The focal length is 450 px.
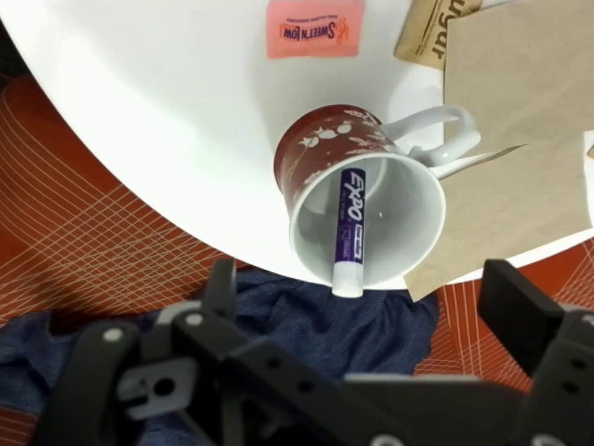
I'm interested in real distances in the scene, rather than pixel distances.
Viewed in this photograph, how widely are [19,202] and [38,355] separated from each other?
0.23 m

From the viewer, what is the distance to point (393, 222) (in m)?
0.31

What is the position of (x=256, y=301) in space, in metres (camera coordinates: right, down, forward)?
(-0.065, 0.124, 0.719)

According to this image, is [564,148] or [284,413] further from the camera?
[564,148]

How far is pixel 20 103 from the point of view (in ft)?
1.89

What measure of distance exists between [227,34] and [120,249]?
47.2 cm

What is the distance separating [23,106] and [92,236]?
0.642 feet

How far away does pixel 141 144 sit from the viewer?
311mm

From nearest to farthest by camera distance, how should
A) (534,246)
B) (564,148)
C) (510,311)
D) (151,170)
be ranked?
(510,311), (151,170), (564,148), (534,246)

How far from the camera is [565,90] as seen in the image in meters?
0.34

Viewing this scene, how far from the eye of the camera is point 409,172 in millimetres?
273

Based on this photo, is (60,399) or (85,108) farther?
(85,108)

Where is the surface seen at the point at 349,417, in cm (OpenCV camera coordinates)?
(0.8, 3.2, 7.5)

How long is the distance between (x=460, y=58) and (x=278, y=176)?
147 mm

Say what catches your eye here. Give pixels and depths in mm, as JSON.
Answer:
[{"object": "cup", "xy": [326, 142], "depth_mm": 274}, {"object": "round white table", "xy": [167, 123], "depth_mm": 306}, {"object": "marker", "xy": [351, 213], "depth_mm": 281}]

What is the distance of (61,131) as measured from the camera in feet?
1.90

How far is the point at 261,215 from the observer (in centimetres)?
35.6

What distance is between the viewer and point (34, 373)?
2.304 ft
